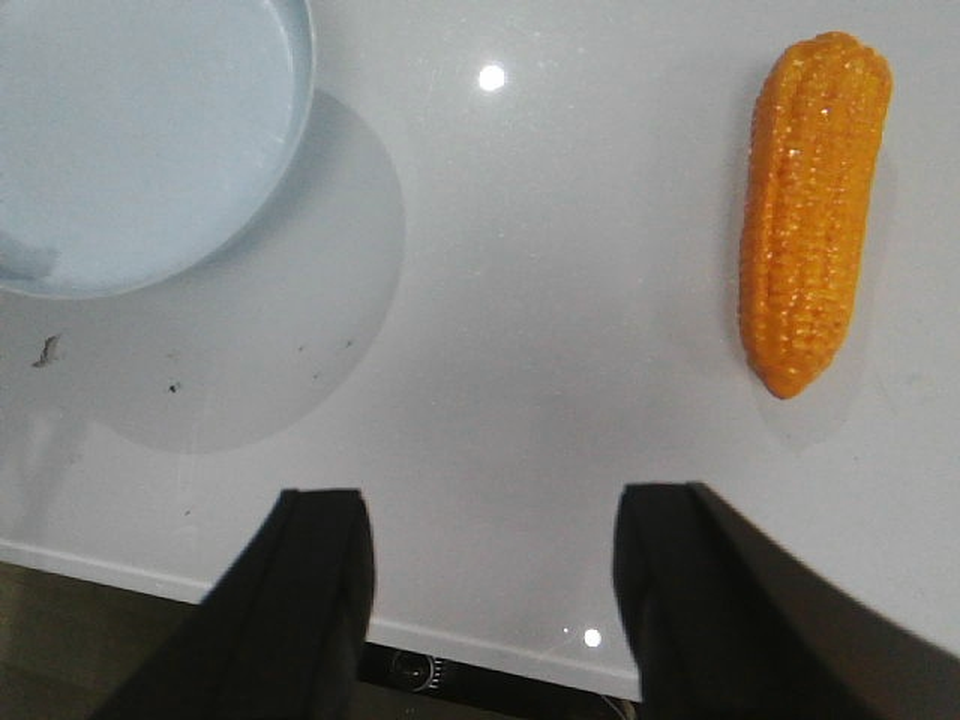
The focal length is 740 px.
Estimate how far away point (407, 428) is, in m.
0.316
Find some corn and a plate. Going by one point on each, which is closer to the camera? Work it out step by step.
Corn: pixel (825, 96), depth ≈ 26.5 cm
Plate: pixel (155, 116), depth ≈ 35.3 cm
Compare the depths: 26.5 < 35.3
Answer: corn
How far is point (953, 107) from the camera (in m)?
0.297
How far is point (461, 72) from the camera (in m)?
0.345
